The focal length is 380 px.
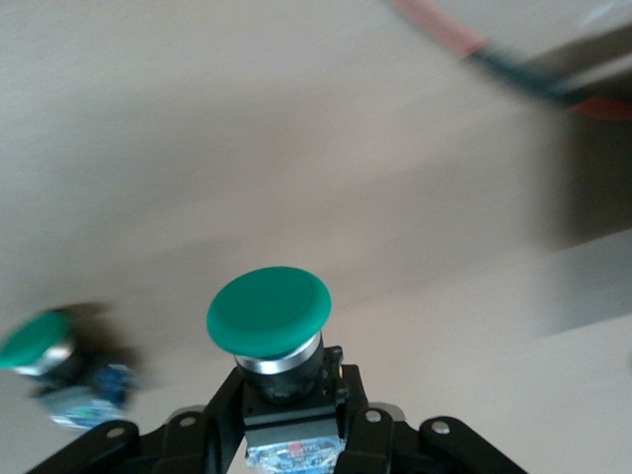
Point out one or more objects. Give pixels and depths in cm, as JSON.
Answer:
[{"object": "green-capped push-button", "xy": [269, 316], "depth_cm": 11.5}]

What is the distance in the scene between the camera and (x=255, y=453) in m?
0.133

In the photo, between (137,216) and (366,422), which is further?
(137,216)

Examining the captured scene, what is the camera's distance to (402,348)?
262mm

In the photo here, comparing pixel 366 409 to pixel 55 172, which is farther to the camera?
pixel 55 172

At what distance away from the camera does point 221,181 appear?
0.197 metres

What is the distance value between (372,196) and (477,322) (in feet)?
0.396

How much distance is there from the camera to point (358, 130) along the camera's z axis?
0.190 m

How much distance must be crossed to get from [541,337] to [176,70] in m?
0.281

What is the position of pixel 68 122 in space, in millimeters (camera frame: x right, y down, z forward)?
(-118, -56, 178)

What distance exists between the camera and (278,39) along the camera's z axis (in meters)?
0.168

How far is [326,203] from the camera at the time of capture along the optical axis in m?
0.207

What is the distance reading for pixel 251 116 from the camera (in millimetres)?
183

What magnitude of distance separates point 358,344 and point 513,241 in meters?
0.117

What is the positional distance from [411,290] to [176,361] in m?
0.161

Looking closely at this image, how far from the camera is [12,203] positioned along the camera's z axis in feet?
0.640

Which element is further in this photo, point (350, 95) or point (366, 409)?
point (350, 95)

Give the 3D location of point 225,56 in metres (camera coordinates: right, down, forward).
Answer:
(-0.042, -0.083, 0.170)
